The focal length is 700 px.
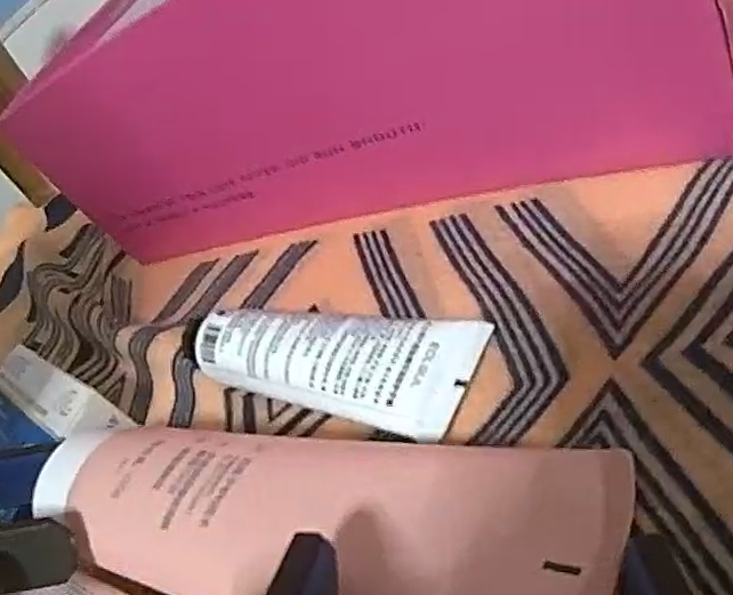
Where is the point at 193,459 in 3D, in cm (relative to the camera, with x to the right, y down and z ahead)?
(-4.4, 3.9, 17.0)

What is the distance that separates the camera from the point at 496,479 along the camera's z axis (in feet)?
0.415

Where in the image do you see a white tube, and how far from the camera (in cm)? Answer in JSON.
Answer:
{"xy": [341, 366], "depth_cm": 18.5}

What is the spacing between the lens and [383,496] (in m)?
0.133

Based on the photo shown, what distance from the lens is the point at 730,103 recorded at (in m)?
0.164

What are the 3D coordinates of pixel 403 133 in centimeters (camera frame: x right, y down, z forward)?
(1.1, -5.2, 21.7)

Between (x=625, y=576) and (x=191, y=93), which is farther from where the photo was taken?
(x=191, y=93)

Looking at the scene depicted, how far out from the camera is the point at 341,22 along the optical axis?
0.188 m

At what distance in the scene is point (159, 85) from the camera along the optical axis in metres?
0.232

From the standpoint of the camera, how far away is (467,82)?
0.629 feet

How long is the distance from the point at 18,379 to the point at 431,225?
0.189 meters

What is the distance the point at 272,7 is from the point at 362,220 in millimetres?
89

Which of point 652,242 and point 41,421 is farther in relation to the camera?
point 41,421

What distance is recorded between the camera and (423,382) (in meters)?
0.174

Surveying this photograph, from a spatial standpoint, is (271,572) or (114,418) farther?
(114,418)

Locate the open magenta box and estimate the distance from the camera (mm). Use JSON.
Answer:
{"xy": [410, 25], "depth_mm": 182}

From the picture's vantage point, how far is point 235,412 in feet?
0.723

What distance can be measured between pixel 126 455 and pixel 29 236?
1.335 ft

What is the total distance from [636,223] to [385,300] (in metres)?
0.079

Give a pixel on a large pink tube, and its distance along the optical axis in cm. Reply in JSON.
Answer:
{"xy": [363, 543], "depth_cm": 12.7}
